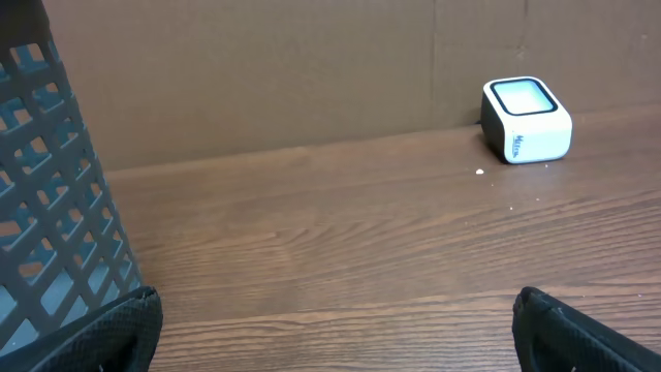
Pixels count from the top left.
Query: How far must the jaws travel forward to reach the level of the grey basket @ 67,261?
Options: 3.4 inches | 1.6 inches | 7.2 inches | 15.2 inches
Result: 3.4 inches
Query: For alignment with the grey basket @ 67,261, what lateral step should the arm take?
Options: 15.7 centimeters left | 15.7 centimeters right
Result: 15.7 centimeters left
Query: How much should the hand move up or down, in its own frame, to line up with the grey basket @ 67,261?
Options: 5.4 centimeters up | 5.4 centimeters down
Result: 5.4 centimeters down
